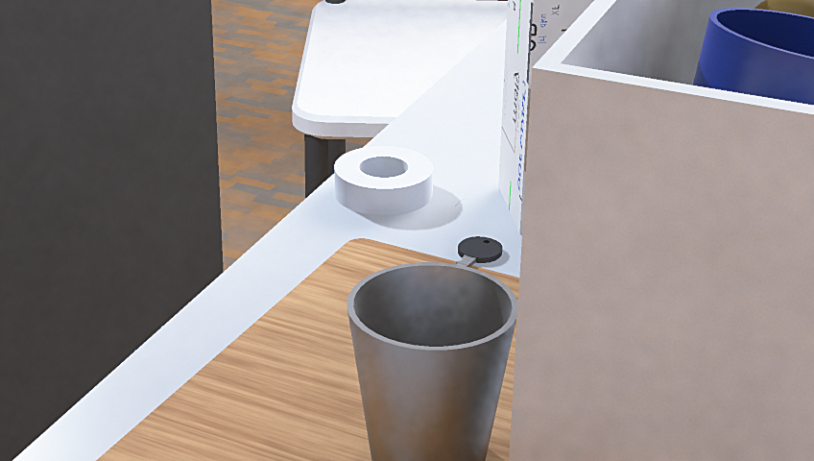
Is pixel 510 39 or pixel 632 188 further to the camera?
pixel 510 39

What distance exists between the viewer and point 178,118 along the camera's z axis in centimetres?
146.4

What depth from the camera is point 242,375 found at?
81.2 cm

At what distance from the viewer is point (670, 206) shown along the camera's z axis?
61.7 cm

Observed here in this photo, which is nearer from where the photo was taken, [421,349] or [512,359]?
[421,349]

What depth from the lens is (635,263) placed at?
24.95 inches

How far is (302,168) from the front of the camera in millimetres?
2713

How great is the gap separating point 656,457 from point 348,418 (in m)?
0.17

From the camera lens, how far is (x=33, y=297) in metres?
1.30

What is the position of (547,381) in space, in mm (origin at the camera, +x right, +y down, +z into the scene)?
(62, 66, 677)

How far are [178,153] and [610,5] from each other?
85.6 cm

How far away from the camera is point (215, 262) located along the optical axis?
5.236 ft

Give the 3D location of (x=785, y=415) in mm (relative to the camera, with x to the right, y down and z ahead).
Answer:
(157, 77, 637)

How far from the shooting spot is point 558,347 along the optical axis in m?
0.67

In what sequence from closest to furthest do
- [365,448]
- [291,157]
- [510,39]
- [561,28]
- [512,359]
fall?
1. [365,448]
2. [512,359]
3. [561,28]
4. [510,39]
5. [291,157]

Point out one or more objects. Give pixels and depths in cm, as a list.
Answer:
- cup [424,381]: 68.7 cm
- key [478,251]: 92.9 cm

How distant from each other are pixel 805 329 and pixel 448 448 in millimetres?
180

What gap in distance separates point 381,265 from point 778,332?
0.34m
